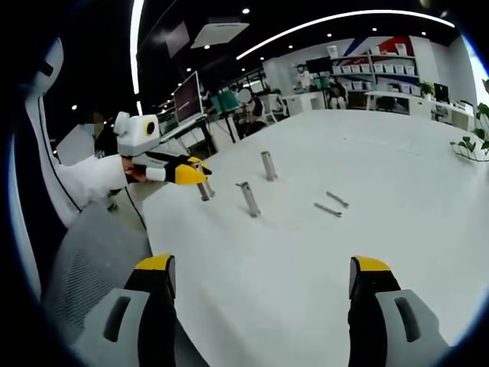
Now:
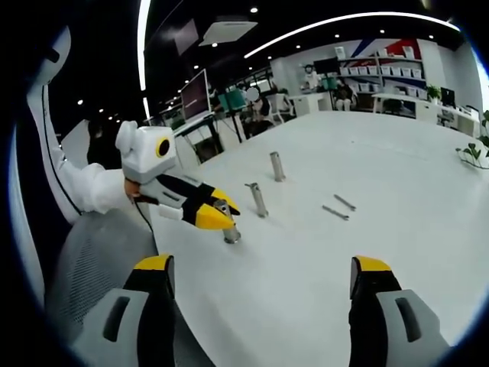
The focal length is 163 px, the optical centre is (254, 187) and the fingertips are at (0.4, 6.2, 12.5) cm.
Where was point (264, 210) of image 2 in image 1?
[256, 209]
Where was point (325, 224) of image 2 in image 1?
[317, 222]
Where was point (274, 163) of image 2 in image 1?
[266, 162]
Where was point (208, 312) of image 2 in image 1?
[204, 310]
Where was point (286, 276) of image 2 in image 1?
[280, 274]
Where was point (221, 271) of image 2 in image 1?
[217, 269]
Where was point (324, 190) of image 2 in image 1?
[316, 188]
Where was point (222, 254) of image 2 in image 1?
[217, 253]
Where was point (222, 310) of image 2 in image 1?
[222, 306]
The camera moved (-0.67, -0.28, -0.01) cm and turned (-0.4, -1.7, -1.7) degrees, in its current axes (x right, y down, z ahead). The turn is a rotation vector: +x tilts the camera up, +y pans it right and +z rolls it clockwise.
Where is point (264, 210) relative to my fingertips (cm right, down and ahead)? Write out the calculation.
In image 1: (256, 209)
Lens distortion: small
With the camera's turn undone = (256, 209) rotated by (0.4, 1.7, 1.7) degrees = (260, 208)
Parallax in x = 260 - 264 = -4 px, too small to triangulate
Depth by eye ~ 27.2 cm
Right of the camera ~ 1.7 cm
Down from the camera ~ 4.0 cm
From the fingertips = (right, down, depth) - fingertips = (1.7, 4.0, 27.2) - (0.4, 6.2, 12.5) = (1.3, -2.2, 14.7) cm
Between the fingers? no
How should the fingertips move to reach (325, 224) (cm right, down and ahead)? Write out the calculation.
In image 1: (317, 222)
Lens distortion: small
With the camera's turn undone = (317, 222) rotated by (0.4, 1.7, 1.7) degrees = (321, 223)
Parallax in x = 321 - 325 = -4 px, too small to triangulate
Depth by eye ~ 22.1 cm
Right of the camera ~ 10.5 cm
Down from the camera ~ 5.5 cm
From the fingertips = (right, down, depth) - fingertips = (10.5, 5.5, 22.1) - (0.4, 6.2, 12.5) = (10.1, -0.7, 9.6) cm
Between the fingers? no
